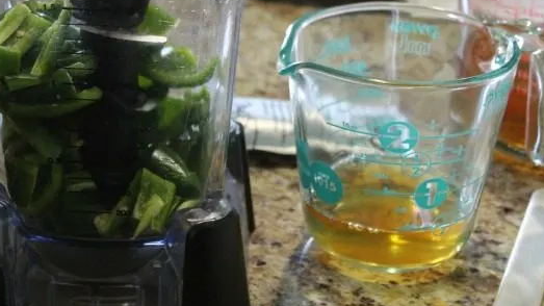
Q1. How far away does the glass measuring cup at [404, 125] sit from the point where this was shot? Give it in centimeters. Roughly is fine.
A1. 74 cm

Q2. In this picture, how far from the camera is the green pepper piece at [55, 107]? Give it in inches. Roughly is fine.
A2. 26 in

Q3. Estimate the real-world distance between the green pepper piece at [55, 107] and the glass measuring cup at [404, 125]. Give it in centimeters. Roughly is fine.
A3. 19 cm

